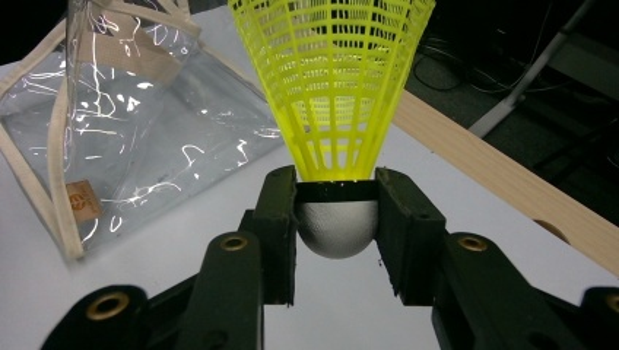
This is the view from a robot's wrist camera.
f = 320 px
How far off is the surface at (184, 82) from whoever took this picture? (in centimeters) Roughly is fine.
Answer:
38
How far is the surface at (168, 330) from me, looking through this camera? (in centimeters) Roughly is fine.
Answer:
6
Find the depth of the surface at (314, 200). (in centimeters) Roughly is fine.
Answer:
9
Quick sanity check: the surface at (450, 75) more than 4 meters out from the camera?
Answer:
no
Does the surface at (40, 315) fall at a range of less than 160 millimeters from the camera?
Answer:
no
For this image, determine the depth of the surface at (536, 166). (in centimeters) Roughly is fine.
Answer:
125
